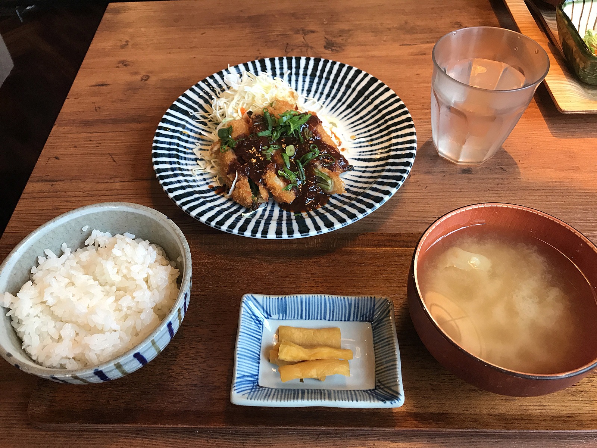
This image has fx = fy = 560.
Question: How far does the camera sit from the clear glass tumbler?
A) 41 cm
B) 22 cm
Answer: A)

Question: How far does the camera sit from the rectangular small dish?
A) 140 cm
B) 90 cm
C) 57 cm
D) 36 cm
Answer: D)

Question: How far does the camera sit from the fried pork cutlet?
A) 159 cm
B) 45 cm
C) 85 cm
D) 299 cm
Answer: B)

Question: How far does the camera sit from the dark brown miso sauce located at (302, 148)?
A) 92 cm
B) 46 cm
C) 369 cm
D) 184 cm
Answer: B)

Question: How far does the camera sit from the shredded cabbage located at (253, 101)?
A) 50 cm
B) 100 cm
Answer: A)

Question: How far does the camera sit from the spot at pixel (397, 243)?
A) 71 cm
B) 41 cm
C) 24 cm
D) 124 cm
Answer: B)

Question: Camera-wise, the spot at pixel (454, 196) or the spot at pixel (444, 269), which is closer?
A) the spot at pixel (454, 196)
B) the spot at pixel (444, 269)
Answer: B)

